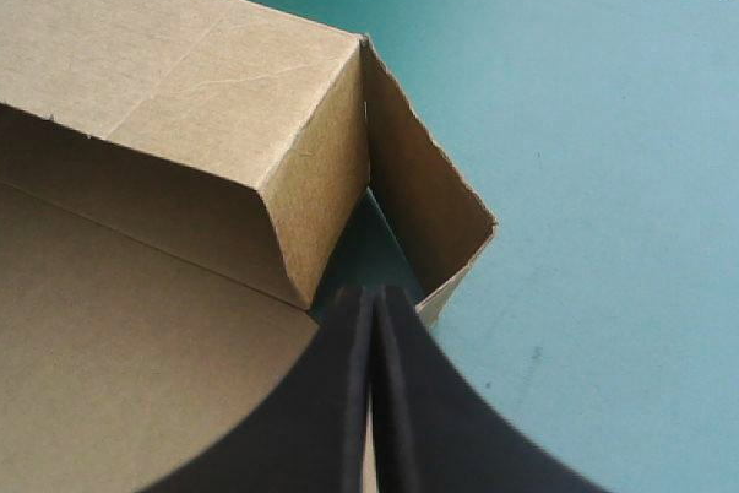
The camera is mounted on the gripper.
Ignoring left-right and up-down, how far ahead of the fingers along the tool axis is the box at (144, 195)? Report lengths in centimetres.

About 29.2cm along the axis.

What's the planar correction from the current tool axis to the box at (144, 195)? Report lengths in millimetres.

Move 158mm left and 96mm down.

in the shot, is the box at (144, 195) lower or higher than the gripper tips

In the shot, the box at (144, 195) appears higher than the gripper tips.

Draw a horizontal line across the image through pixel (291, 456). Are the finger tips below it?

No.

